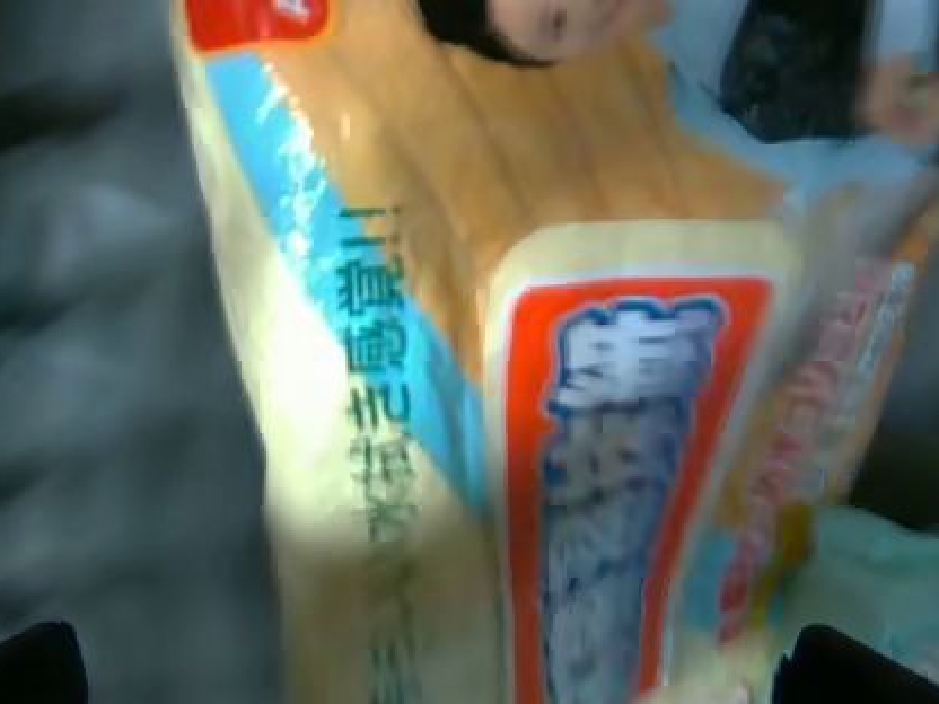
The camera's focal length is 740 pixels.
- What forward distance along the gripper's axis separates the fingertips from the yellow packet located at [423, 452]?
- 0.007m
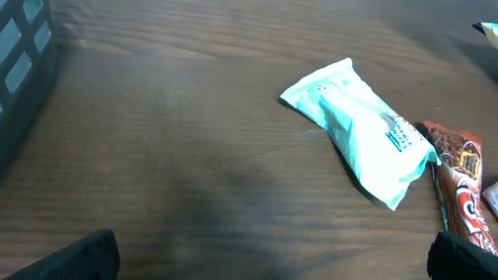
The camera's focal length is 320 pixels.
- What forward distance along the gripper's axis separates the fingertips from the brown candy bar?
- 0.122m
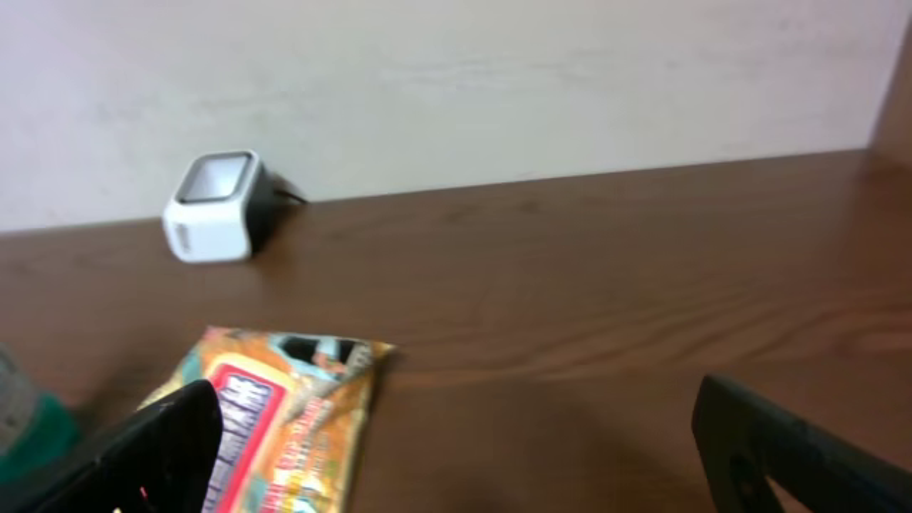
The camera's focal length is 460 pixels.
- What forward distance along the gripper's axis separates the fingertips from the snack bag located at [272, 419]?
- 0.125m
